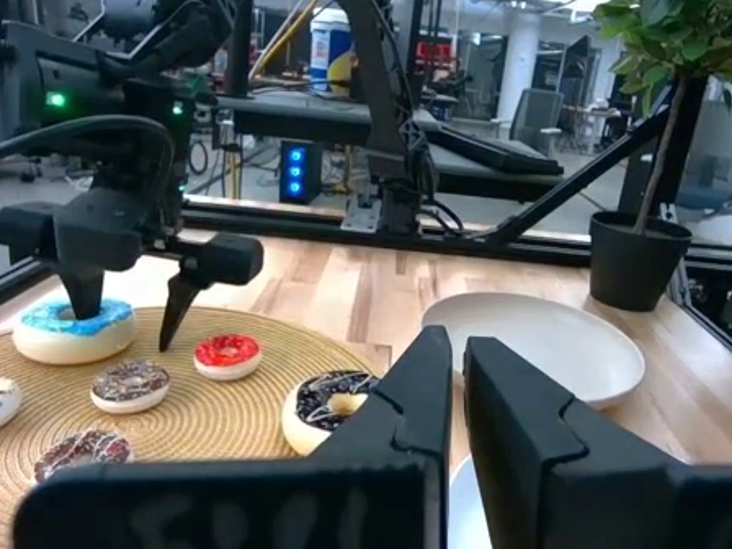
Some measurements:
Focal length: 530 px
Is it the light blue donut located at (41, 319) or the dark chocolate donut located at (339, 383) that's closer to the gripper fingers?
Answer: dark chocolate donut
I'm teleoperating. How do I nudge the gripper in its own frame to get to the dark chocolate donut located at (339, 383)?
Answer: left 6.4 cm, then down 15.4 cm, then forward 22.5 cm
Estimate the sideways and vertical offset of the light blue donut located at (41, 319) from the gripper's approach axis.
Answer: left 31.6 cm, then down 13.7 cm
